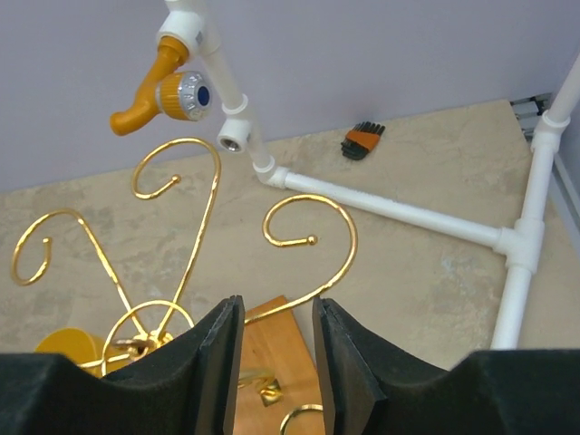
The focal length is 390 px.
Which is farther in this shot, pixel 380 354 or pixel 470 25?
pixel 470 25

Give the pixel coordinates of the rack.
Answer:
[137, 340]

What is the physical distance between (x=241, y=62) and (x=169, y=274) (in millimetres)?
321

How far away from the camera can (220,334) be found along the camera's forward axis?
97 millimetres

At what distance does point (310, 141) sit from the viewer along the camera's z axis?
650 mm

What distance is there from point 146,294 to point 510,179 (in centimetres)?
55.0

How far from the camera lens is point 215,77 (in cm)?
43.0

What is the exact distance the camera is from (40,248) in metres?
0.660

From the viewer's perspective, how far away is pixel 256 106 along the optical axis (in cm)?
60.0

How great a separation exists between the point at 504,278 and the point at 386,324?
0.159 metres

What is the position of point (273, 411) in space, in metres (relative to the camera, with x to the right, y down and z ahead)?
(-0.020, 0.229, 0.459)

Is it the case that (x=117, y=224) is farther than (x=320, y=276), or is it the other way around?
(x=117, y=224)

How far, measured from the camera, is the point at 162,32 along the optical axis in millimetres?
351

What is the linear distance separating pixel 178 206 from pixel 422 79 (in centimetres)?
42.3

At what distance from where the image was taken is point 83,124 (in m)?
0.607

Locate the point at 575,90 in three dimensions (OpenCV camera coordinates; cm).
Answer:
(34.4, -15.3, 47.6)

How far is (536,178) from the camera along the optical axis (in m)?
0.520
